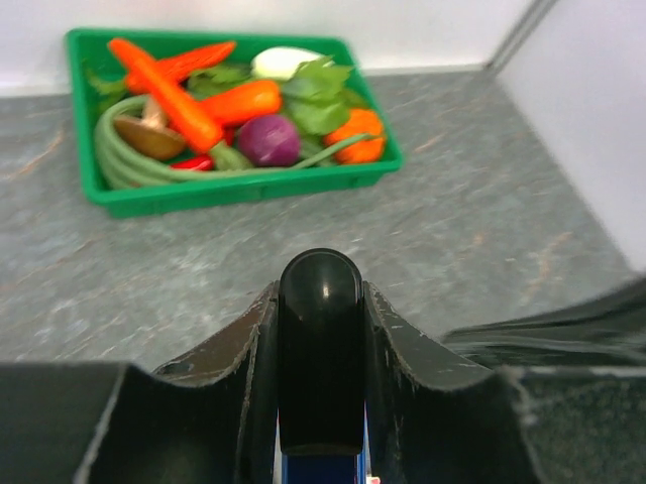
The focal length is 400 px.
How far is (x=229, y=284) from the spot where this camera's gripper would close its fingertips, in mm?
311

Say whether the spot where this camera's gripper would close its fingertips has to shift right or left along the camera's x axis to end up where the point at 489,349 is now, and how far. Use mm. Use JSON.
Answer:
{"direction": "right", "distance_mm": 82}

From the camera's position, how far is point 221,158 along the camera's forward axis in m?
0.466

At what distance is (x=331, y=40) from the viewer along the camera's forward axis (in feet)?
1.940

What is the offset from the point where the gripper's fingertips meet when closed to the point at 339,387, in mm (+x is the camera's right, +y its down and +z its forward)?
(5, 24, -32)

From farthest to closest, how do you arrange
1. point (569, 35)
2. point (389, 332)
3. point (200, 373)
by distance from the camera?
point (569, 35), point (389, 332), point (200, 373)

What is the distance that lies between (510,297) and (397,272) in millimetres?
170

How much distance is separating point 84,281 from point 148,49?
30.5 centimetres

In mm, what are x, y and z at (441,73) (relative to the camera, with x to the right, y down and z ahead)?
(214, -324, 748)

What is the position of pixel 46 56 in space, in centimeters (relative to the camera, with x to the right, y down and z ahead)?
(-34.5, -22.8, 47.8)

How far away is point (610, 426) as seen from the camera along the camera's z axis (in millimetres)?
31

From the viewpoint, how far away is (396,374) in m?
0.079

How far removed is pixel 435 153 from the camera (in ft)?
2.087

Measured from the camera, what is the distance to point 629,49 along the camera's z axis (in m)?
0.621

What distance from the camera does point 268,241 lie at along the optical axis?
47.8 cm

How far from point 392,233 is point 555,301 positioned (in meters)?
0.261

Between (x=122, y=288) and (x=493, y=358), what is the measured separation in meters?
0.362

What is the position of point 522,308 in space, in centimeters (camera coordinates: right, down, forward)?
(26.6, 9.0, 54.1)

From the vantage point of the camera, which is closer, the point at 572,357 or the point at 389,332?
the point at 389,332

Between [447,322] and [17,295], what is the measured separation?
467 millimetres

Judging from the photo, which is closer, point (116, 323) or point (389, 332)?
point (389, 332)

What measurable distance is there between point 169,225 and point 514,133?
24.35 inches

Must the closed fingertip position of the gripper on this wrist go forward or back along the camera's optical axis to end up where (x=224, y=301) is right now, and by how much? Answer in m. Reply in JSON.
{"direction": "forward", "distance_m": 0.280}

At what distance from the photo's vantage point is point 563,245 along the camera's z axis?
62.3cm

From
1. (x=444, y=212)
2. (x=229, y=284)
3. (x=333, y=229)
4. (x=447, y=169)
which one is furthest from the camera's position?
(x=447, y=169)

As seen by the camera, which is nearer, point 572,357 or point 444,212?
point 572,357

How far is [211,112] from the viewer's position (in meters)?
0.468
